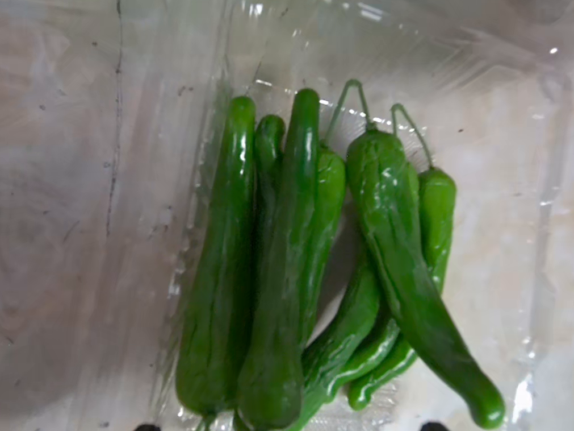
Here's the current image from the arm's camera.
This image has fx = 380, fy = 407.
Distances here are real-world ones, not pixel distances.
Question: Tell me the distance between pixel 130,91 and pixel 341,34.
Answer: 95 millimetres.

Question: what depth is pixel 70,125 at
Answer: 146 millimetres.

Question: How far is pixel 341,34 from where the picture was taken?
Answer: 177 millimetres.

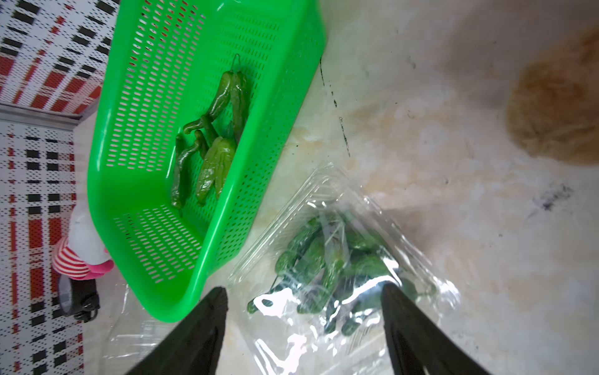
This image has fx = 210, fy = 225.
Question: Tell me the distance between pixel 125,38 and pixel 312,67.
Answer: 241 millimetres.

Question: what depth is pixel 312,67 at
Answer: 222 millimetres.

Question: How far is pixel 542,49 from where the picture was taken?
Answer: 156 millimetres.

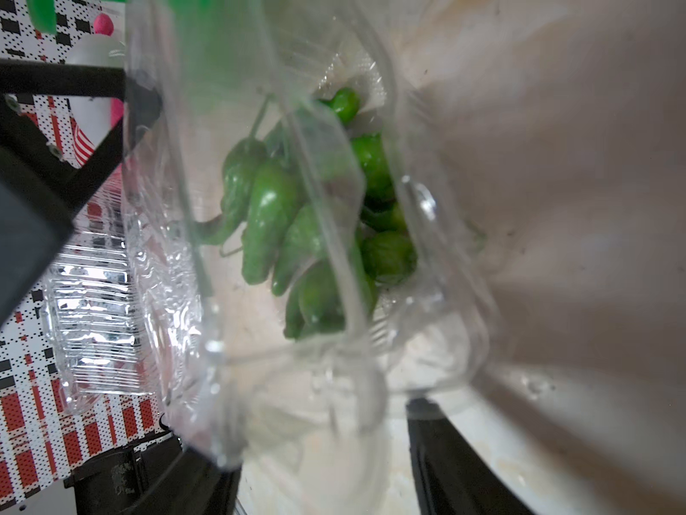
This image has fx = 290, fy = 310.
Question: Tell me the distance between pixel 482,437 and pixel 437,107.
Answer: 108 millimetres.

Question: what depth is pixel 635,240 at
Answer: 72 millimetres.

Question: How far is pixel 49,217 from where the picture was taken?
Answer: 47 millimetres.

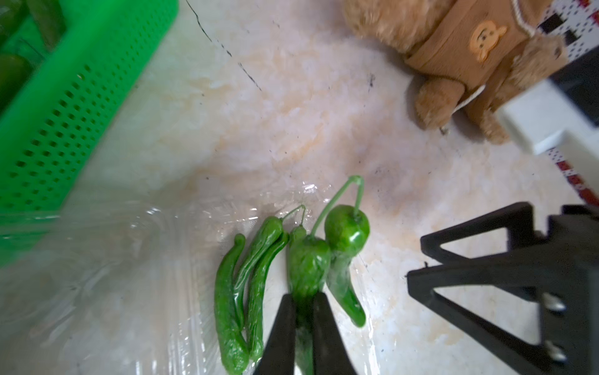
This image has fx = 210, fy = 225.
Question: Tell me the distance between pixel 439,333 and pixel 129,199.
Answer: 350 millimetres.

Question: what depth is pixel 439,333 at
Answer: 236 millimetres.

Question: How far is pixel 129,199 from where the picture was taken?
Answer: 196 millimetres.

